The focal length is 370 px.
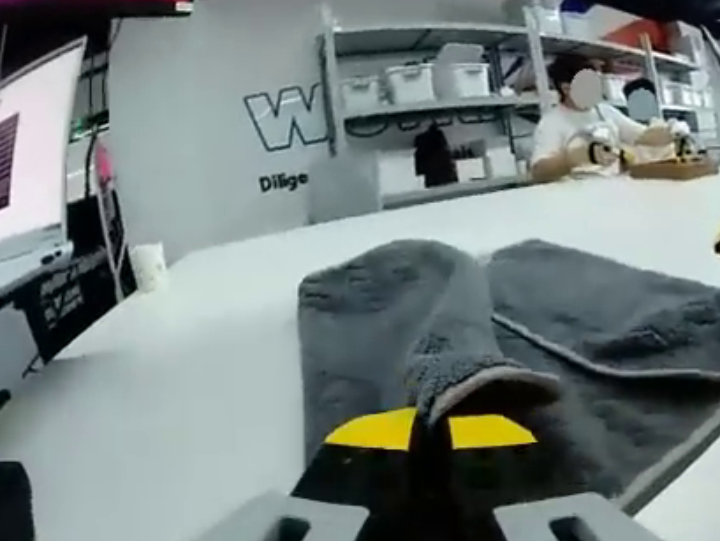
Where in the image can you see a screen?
(6, 157)

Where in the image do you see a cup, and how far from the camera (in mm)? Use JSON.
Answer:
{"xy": [146, 263], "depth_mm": 637}

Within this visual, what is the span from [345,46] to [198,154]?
1371mm

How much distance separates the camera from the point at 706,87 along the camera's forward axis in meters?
2.412

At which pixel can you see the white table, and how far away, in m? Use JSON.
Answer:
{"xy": [173, 422], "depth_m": 0.225}

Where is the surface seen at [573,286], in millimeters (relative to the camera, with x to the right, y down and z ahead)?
(185, 16, 289)

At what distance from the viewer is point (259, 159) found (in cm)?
277.0

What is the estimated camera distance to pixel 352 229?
0.894 m

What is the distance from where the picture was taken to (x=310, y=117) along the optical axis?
2.781 m

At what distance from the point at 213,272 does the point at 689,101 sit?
14.464 ft

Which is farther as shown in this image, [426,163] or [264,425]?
[426,163]

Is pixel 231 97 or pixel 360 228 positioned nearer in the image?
pixel 360 228

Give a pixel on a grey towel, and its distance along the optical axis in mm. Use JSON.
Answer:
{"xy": [613, 333], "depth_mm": 191}

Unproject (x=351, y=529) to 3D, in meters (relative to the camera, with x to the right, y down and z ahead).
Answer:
(-0.004, 0.046, 0.055)

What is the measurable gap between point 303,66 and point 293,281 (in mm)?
2717

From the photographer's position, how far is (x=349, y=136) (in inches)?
111.15

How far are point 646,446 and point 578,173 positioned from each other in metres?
1.472

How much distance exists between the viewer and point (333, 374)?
0.238 meters

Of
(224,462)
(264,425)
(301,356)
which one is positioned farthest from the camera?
(301,356)

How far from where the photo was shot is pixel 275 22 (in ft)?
8.288

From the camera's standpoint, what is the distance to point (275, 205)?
2.878 meters
